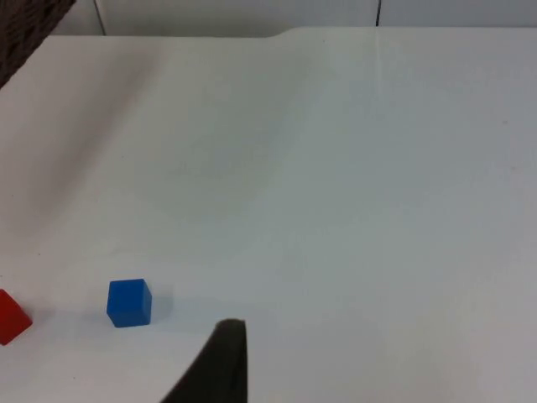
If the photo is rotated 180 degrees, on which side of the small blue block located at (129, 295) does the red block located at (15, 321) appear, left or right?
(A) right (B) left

(A)

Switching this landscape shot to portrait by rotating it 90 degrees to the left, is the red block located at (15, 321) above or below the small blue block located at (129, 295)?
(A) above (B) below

(B)

